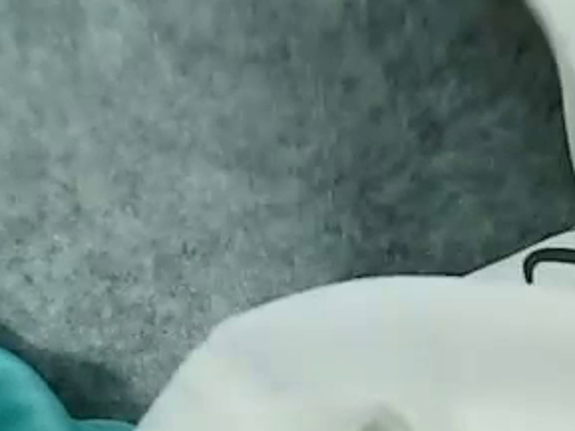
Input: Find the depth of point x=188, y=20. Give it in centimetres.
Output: About 17.5 centimetres.
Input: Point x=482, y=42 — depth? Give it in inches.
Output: Around 6.8 inches.
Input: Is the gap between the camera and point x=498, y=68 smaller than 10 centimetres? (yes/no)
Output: no
